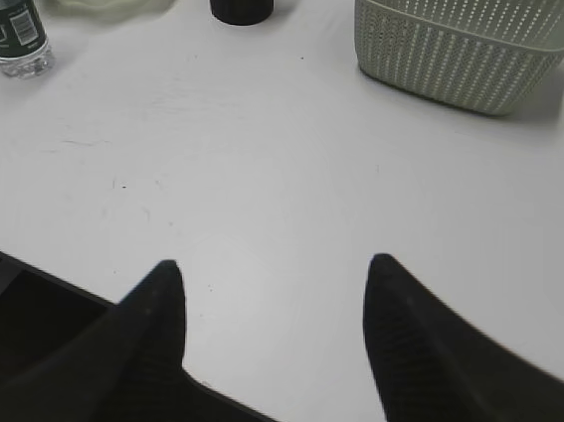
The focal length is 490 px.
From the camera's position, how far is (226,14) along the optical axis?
22.53 inches

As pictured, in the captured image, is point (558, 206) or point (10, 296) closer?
point (558, 206)

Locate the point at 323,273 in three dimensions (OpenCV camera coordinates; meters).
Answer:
(0.032, 0.048, 0.376)

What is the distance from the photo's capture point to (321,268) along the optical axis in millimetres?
378

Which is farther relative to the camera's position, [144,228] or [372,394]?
[144,228]

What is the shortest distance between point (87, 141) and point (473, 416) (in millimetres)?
454

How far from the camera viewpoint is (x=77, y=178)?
43.0cm

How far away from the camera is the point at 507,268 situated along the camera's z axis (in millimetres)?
380

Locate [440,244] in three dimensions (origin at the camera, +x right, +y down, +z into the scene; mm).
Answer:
(126, 27, 393)

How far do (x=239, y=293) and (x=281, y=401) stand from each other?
0.270 feet

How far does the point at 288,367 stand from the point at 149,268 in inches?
5.14

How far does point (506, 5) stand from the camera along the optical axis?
1.687 feet

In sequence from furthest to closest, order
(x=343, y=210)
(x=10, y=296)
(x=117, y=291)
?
1. (x=10, y=296)
2. (x=343, y=210)
3. (x=117, y=291)

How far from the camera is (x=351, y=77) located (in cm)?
52.0

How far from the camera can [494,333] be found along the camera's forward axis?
13.76 inches

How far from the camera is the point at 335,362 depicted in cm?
33.6

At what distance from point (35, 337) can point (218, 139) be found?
80.6cm

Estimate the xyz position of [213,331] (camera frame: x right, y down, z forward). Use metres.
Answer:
(-0.048, 0.085, 0.348)

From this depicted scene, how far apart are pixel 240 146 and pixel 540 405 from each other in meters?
0.408

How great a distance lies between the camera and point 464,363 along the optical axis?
0.249 ft

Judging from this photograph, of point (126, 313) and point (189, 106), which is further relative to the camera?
point (189, 106)

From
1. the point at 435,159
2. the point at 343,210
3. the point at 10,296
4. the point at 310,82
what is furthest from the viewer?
the point at 10,296

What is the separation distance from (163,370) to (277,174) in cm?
34.1
